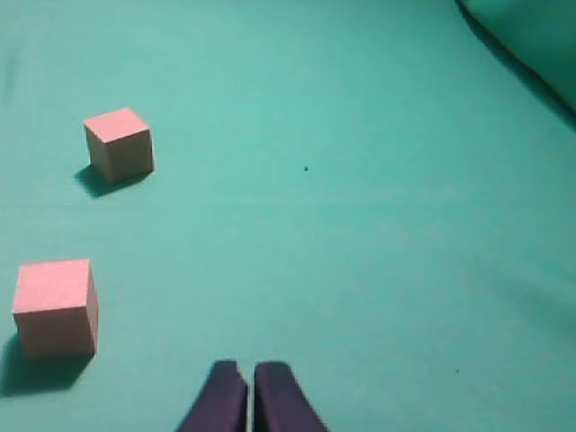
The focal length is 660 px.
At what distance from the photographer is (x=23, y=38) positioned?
1.854 feet

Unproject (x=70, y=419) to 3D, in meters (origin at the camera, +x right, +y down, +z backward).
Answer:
(-0.088, 0.082, -0.264)

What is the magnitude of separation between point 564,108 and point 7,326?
1.332ft

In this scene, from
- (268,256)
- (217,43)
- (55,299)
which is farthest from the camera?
(217,43)

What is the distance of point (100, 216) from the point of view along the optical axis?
37.1cm

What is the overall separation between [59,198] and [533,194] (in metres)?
0.283

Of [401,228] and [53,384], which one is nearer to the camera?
[53,384]

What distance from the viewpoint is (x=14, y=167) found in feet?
1.336

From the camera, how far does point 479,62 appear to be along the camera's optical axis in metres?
0.559

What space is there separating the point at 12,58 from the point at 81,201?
220mm

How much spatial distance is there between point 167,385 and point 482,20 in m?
0.483

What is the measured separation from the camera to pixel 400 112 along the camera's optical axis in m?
0.489

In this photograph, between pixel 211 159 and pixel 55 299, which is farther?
pixel 211 159

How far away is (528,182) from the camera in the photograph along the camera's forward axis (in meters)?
0.420

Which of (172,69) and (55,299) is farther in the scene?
(172,69)

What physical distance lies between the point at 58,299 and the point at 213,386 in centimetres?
19.1

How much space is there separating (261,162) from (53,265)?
6.80 inches

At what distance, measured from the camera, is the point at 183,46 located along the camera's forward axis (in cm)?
56.6

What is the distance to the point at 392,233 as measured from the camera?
374mm

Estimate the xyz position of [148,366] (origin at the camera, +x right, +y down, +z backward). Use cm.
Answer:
(-6.1, 6.6, -28.7)

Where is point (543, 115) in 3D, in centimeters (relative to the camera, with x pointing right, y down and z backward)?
(18.3, -7.3, -48.9)

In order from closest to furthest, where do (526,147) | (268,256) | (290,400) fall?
(290,400), (268,256), (526,147)

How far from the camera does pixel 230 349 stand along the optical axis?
29.8cm
